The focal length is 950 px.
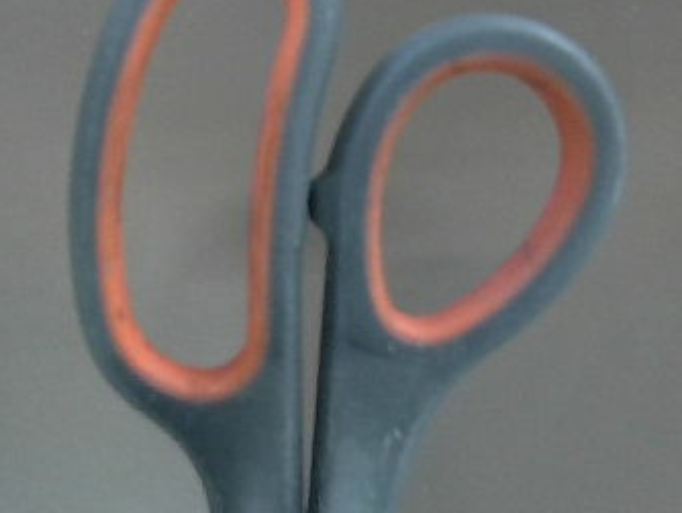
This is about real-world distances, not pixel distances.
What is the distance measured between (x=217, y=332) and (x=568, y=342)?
80mm

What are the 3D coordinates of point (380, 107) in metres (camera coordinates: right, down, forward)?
(0.005, -0.021, 0.135)

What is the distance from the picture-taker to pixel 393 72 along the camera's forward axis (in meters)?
0.183

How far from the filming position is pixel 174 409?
0.446 ft

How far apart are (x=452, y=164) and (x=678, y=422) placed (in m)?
0.081

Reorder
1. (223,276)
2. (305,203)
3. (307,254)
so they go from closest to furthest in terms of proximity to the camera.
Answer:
(305,203)
(307,254)
(223,276)

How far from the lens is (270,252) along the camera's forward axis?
136 mm

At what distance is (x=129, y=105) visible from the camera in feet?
0.594

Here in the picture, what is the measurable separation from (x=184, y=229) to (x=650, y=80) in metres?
0.106

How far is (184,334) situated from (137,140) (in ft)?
0.145

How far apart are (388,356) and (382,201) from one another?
78 mm

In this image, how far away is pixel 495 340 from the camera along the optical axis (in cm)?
14.4

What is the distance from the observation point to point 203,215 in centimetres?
20.6

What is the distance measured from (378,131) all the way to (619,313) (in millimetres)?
110

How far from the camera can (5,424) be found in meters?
0.209

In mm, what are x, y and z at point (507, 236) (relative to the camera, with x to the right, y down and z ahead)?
(37, -5, 217)

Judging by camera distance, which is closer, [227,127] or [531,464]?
[227,127]

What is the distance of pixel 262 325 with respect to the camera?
137mm

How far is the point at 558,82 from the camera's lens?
196mm

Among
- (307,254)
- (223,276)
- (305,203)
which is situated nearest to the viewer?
(305,203)

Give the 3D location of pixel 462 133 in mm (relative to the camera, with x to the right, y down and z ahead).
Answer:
(26, -27, 212)

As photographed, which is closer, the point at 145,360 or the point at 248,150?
the point at 145,360

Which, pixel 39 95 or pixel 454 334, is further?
pixel 39 95
